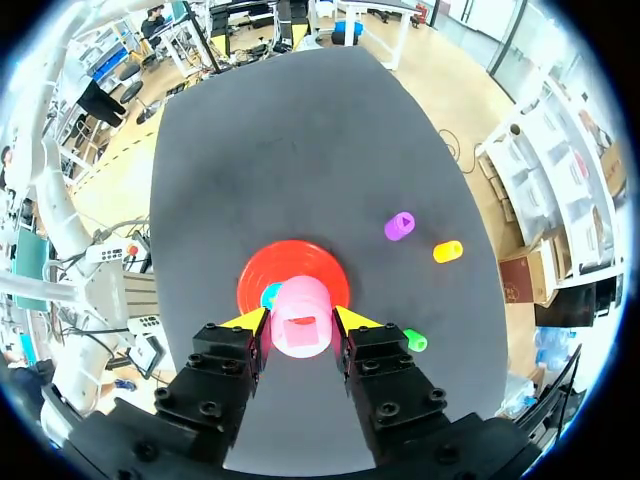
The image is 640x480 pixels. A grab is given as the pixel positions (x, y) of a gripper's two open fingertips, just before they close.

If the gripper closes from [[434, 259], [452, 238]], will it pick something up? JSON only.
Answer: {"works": true}

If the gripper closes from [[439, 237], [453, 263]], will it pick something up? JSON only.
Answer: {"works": true}

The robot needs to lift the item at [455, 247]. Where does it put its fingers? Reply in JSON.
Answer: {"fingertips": [[442, 238], [448, 267]]}

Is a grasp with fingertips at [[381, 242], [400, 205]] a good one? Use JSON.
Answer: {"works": true}

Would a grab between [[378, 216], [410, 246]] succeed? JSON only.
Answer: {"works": true}

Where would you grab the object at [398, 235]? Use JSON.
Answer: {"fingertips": [[387, 214], [407, 241]]}

